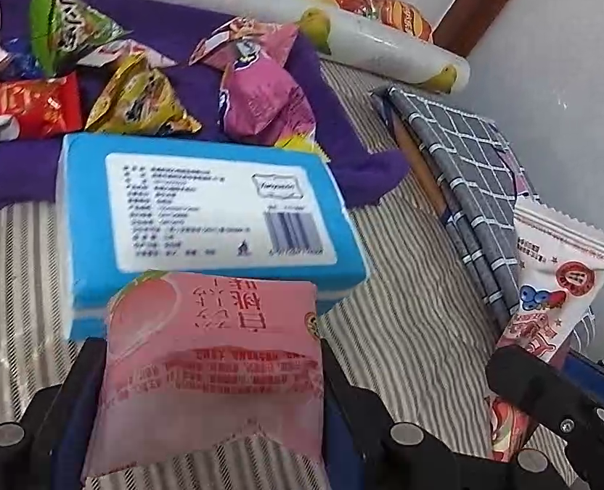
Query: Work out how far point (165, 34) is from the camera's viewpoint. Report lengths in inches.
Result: Roughly 14.1 inches.
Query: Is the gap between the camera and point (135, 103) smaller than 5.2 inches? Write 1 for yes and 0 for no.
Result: 0
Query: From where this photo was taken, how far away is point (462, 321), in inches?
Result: Roughly 14.2 inches.
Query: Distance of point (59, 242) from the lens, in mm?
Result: Roughly 213 millimetres.
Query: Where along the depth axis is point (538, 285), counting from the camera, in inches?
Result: Roughly 5.1 inches.
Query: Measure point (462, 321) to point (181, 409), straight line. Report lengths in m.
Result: Roughly 0.322 metres.
